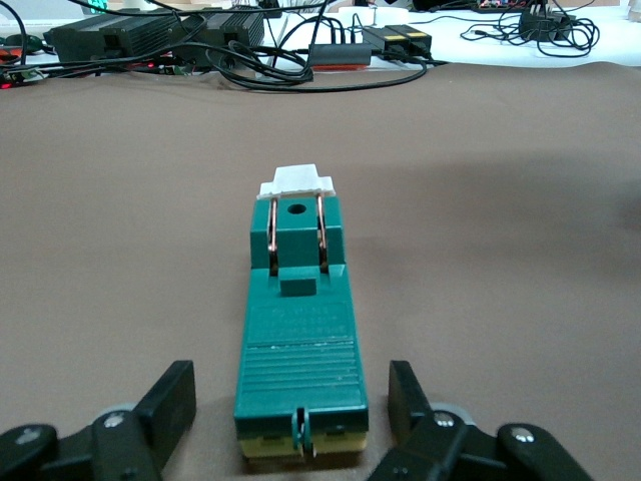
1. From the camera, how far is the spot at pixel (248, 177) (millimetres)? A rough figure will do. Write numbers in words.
Three hundred five millimetres
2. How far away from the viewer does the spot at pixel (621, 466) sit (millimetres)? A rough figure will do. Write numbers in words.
One hundred thirty-three millimetres
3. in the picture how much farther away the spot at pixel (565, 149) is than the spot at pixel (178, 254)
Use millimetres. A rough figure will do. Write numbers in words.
One hundred three millimetres
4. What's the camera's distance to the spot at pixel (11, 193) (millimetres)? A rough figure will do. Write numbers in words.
Two hundred ninety-three millimetres
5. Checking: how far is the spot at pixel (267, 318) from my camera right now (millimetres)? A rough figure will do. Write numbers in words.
One hundred fifty millimetres
